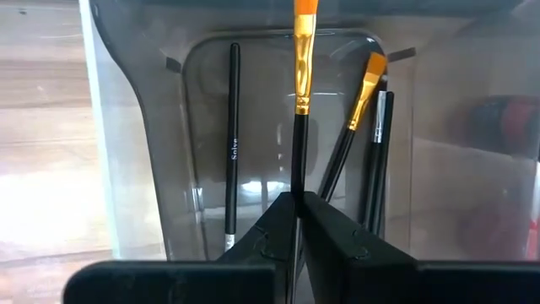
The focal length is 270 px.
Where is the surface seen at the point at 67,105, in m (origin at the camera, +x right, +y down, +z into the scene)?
(-0.103, -0.024, 0.136)

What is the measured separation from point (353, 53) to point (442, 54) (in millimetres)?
54

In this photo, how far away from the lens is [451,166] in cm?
17.9

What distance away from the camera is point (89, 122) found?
139 millimetres

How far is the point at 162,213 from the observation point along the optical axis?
15.1 cm

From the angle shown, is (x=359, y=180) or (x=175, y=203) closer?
(x=175, y=203)

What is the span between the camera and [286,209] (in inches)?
3.43

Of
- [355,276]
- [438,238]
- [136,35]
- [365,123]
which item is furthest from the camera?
[438,238]

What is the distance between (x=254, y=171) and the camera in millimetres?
157

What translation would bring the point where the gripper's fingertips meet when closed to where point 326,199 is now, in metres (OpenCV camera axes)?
(0.023, 0.008, 0.057)

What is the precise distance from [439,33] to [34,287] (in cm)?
26.8

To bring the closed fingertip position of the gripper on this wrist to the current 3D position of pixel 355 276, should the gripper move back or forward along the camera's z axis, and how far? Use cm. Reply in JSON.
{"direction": "back", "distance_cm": 5.5}

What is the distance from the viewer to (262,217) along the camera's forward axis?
81 millimetres

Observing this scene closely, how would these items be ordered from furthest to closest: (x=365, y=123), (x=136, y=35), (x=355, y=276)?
(x=365, y=123) → (x=136, y=35) → (x=355, y=276)

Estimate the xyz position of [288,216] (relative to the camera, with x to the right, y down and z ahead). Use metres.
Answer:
(0.005, 0.018, 0.082)

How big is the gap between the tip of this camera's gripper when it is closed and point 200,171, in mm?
66

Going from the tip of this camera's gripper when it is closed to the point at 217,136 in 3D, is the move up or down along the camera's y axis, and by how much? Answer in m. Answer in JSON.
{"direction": "up", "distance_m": 0.029}

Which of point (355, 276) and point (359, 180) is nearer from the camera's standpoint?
point (355, 276)

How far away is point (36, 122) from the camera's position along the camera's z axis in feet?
0.439

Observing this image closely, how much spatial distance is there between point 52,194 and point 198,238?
0.260 feet

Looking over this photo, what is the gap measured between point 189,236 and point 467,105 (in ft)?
0.614

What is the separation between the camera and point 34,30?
0.127m

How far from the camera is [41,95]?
132 mm

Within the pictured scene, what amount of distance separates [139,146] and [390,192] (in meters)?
0.153

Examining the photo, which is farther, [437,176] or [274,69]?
[437,176]

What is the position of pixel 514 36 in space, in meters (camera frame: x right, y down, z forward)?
(0.146, -0.071, 0.164)
